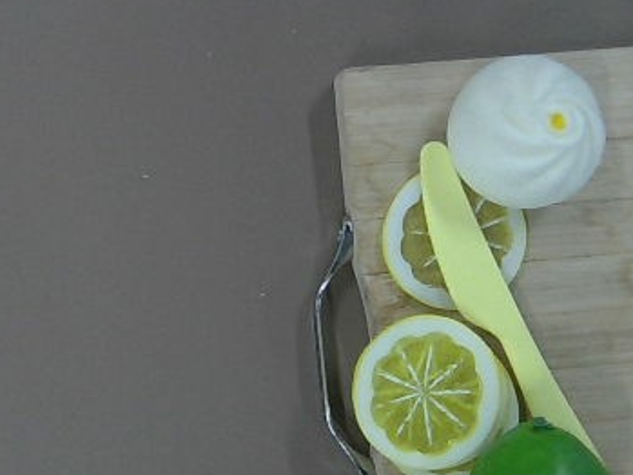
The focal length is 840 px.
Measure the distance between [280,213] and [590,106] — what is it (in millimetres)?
126

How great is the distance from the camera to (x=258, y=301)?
0.35m

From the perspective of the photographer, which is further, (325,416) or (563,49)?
(563,49)

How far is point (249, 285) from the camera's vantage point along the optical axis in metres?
0.35

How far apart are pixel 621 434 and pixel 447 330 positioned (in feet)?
0.30

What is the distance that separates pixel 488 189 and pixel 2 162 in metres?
0.19

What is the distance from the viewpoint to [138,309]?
13.55 inches

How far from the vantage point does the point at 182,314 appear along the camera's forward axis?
34.7 cm

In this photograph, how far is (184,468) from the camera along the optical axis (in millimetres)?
346

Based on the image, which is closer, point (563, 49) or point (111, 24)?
point (111, 24)

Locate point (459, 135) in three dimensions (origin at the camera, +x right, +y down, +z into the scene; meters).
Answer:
(0.054, -0.039, 0.330)

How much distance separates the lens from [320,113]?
35.8 centimetres

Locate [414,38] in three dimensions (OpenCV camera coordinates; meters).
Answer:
(0.041, -0.085, 0.366)

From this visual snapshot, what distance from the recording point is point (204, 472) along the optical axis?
1.141 ft

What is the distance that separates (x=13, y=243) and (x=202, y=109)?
9.6 centimetres

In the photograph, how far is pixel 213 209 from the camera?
350 mm

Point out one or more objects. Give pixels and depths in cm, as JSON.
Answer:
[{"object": "yellow knife", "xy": [486, 301], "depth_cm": 34.4}, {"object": "white bun", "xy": [526, 131], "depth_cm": 31.7}]
